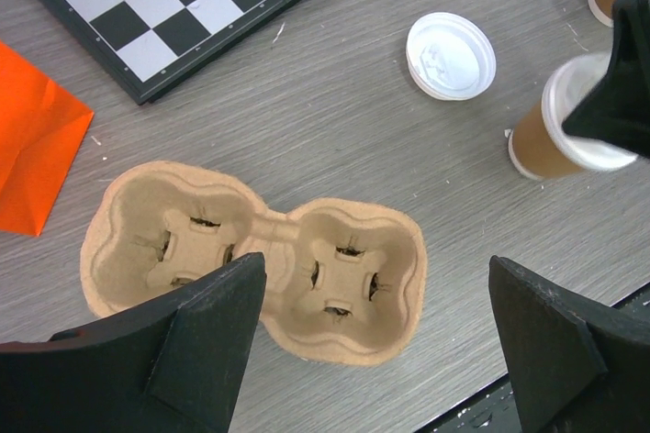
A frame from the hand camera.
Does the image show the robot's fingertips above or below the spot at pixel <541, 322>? above
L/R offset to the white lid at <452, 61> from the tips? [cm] 7.1 centimetres to the right
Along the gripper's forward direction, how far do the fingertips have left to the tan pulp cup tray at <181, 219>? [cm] about 10.0 centimetres
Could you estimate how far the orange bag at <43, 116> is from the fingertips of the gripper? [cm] about 28.9 centimetres
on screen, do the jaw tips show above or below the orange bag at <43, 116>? below
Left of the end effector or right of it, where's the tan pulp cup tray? left
